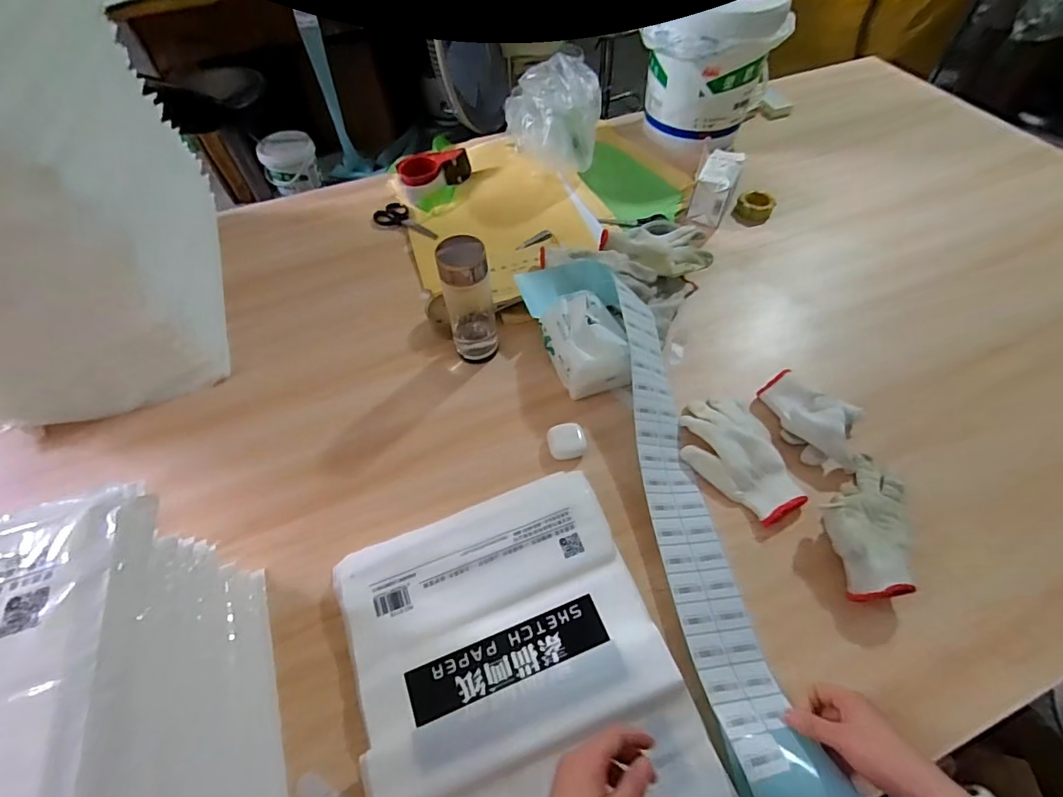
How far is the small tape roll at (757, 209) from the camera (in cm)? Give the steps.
Endpoints: (733, 208), (774, 208)
True span ≈ 7.9 cm
Span in the image = 774 - 733 = 41 px
Focal length ≈ 490 px
Distance = focal length * true span / span in the image = 490 * 7.9 / 41 = 94.4 cm
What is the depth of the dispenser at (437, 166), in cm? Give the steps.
Endpoints: (396, 174), (470, 164)
True span ≈ 15.0 cm
Span in the image = sqrt((470 - 396)^2 + (174 - 164)^2) = 75 px
Distance = focal length * true span / span in the image = 490 * 15.0 / 75 = 98.0 cm
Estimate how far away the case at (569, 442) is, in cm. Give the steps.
Endpoints: (546, 442), (587, 442)
True span ≈ 5.5 cm
Span in the image = 587 - 546 = 41 px
Distance = focal length * true span / span in the image = 490 * 5.5 / 41 = 65.7 cm
